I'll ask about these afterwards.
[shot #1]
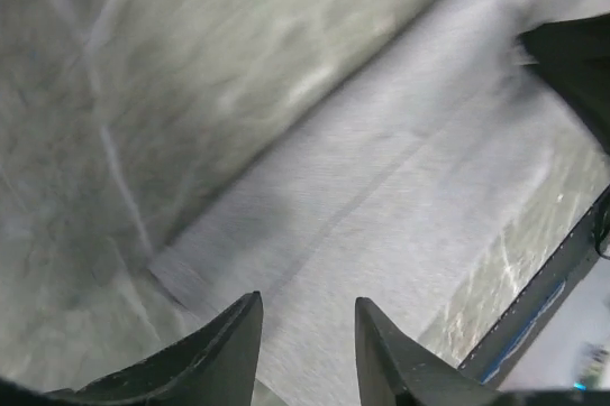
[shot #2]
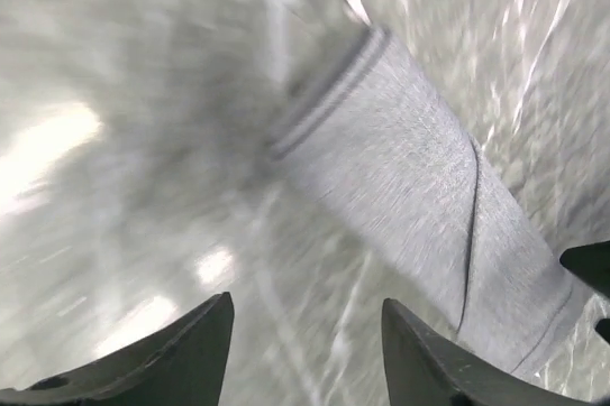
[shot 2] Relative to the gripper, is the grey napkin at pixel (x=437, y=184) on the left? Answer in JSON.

{"estimate": false}

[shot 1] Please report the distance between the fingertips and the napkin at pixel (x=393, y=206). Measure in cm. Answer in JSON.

{"estimate_cm": 10.6}

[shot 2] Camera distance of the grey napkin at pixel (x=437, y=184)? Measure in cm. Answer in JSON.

{"estimate_cm": 24.4}

